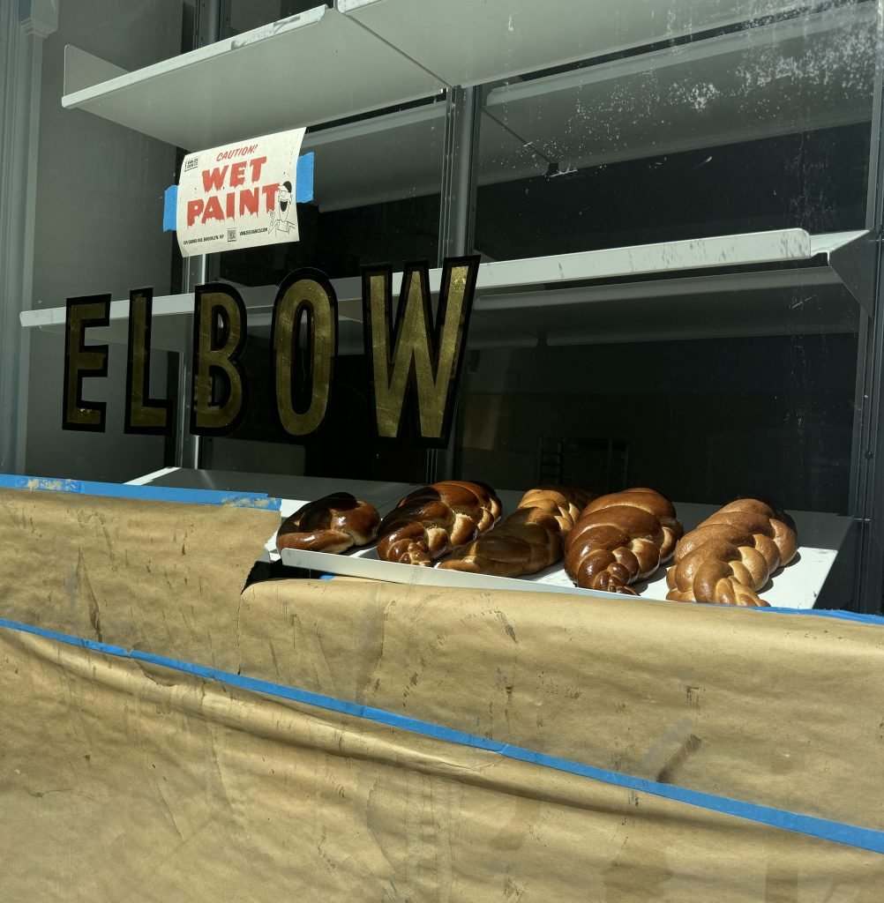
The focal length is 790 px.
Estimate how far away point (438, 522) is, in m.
0.932
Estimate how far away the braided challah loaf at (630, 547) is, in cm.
81.1
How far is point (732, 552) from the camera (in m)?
0.751
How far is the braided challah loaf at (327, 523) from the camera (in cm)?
95.4
